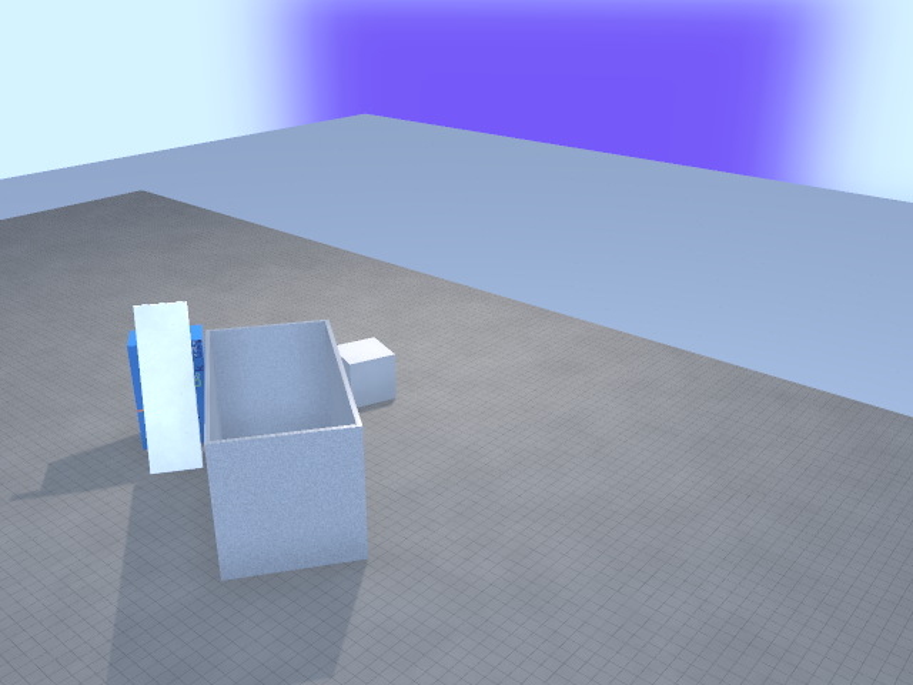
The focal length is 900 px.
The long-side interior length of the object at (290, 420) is 22 centimetres.
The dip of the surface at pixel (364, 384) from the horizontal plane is 90 deg.
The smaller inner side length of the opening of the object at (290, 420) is 11 centimetres.
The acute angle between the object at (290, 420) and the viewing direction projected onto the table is 14 deg.
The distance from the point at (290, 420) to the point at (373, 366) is 12 centimetres.
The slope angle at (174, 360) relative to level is 67 deg.
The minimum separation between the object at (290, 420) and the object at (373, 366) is 5 centimetres.
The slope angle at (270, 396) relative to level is 90 deg.
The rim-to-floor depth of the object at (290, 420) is 12 centimetres.
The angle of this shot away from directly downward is 66 deg.
